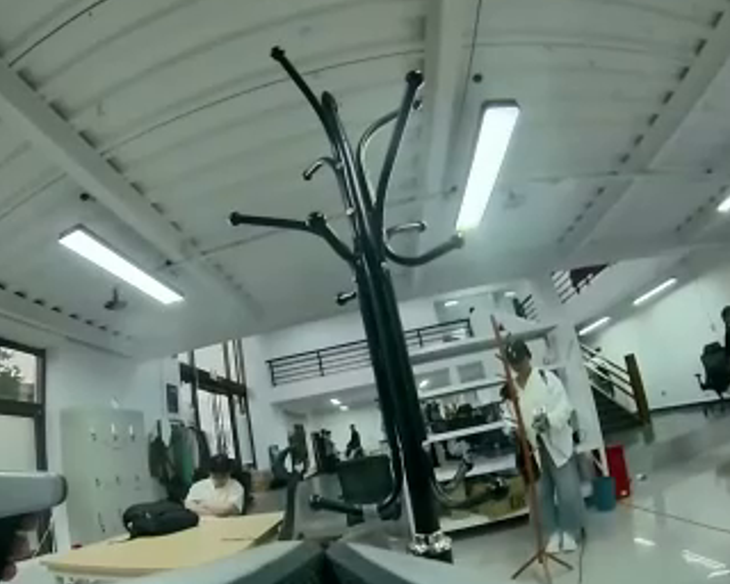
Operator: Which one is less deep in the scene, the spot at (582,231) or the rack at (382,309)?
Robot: The rack at (382,309), by the look of it.
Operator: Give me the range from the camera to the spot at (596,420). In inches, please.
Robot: Roughly 112.2 inches.
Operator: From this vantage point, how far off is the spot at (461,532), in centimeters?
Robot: Roughly 273.8 centimeters from the viewpoint.
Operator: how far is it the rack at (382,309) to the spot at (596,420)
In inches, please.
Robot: Close to 136.5 inches.
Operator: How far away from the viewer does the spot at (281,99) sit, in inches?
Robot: Estimated at 70.2 inches.
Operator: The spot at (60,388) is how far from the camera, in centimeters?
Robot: Roughly 272.2 centimeters.
